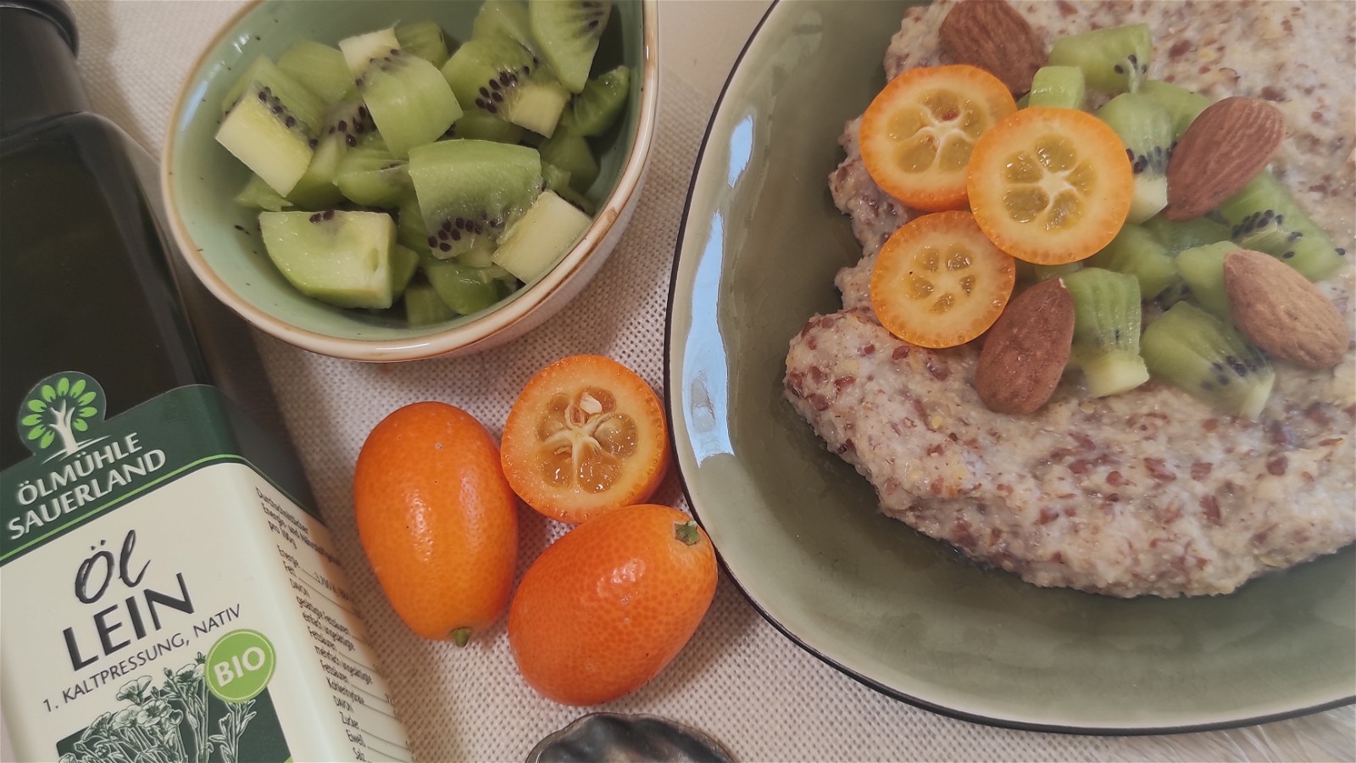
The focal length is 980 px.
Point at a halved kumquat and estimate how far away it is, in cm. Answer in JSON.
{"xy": [1050, 185], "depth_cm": 15.1}
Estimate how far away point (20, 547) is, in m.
0.148
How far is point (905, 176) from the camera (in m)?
0.162
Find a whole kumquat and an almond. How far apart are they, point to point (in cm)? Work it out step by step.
Whole kumquat: at (437, 519), depth ≈ 16.0 cm
Almond: at (1027, 349), depth ≈ 14.8 cm
Gap across the image ≈ 9.6 cm
Depth gap = 16.0 − 14.8 = 1.2 cm
Straight-line distance = √(gap across the image² + depth gap²) = √(9.6² + 1.2²) = 9.7 cm
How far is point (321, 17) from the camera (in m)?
0.180
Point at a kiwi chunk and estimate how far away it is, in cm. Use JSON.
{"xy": [334, 254], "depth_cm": 16.3}
